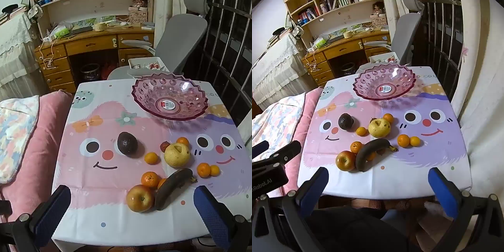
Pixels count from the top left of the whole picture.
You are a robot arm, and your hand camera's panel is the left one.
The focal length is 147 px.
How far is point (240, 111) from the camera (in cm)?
57.2
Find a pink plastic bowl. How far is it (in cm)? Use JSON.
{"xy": [169, 97], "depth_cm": 56.1}
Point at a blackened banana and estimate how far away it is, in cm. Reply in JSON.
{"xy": [170, 188], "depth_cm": 31.6}
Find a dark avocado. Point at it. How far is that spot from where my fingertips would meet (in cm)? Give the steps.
Where the fingertips would meet: pixel (130, 183), depth ≈ 13.1 cm
Dark avocado: pixel (127, 143), depth ≈ 39.5 cm
Ahead = object depth - fingertip depth = 39.5 - 13.1 = 26.4 cm
Right of the fingertips ≈ -0.7 cm
Down from the fingertips ≈ -4.0 cm
Total distance = √(ahead² + right² + down²) = √(26.4² + (-0.7)² + (-4.0)²) = 26.7 cm
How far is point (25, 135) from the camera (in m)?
0.634
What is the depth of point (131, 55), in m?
1.205
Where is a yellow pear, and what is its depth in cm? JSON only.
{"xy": [177, 154], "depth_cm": 35.9}
